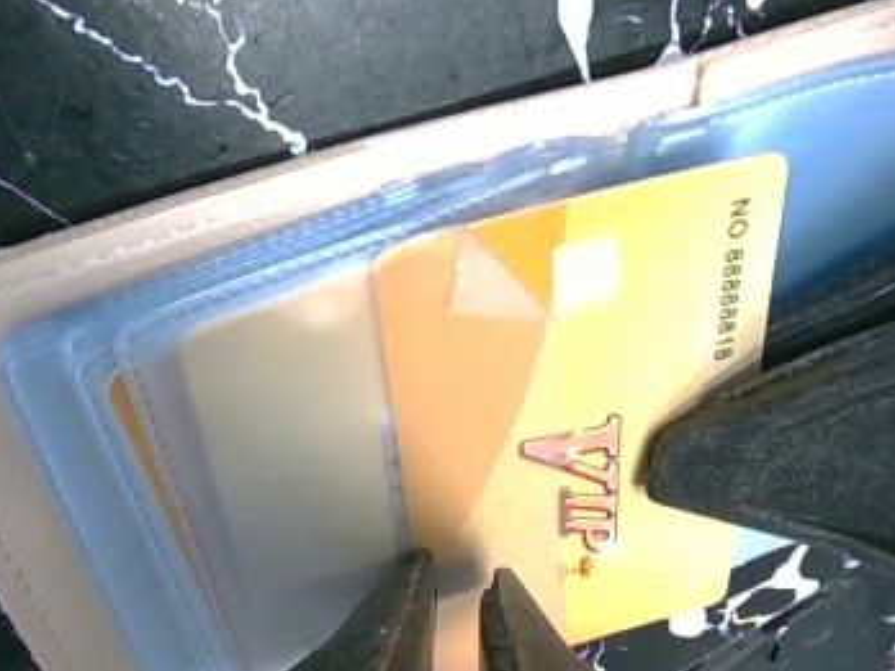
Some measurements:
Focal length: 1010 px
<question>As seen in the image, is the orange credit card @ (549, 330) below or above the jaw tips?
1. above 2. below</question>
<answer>1. above</answer>
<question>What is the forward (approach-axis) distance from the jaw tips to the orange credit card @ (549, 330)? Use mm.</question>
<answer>14 mm</answer>
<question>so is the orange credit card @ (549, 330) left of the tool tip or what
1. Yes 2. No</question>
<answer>2. No</answer>
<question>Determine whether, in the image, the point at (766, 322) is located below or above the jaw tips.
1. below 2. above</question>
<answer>2. above</answer>
